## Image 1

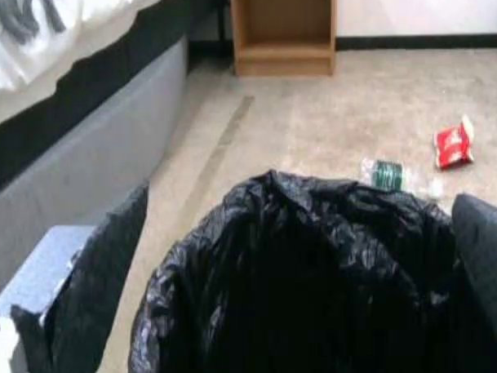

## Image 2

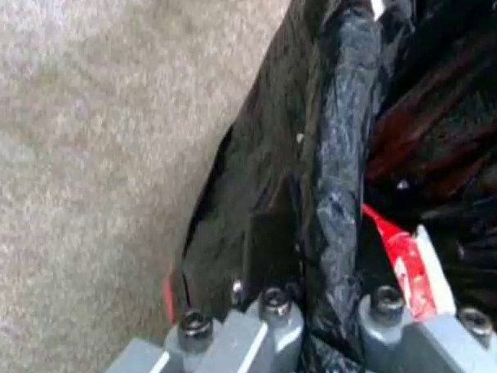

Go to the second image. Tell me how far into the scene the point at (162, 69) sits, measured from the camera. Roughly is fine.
358 millimeters
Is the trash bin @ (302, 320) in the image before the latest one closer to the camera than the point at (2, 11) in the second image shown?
No
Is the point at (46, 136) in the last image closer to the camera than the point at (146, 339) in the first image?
No
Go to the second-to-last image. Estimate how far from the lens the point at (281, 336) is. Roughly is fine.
366 millimeters
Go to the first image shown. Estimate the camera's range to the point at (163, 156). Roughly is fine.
1095 millimeters
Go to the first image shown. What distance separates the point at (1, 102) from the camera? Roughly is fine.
549 millimeters
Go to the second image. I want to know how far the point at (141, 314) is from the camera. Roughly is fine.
304 millimeters
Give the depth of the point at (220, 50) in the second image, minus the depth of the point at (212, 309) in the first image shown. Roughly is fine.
76 millimeters
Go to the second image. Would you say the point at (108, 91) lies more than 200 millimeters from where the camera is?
Yes
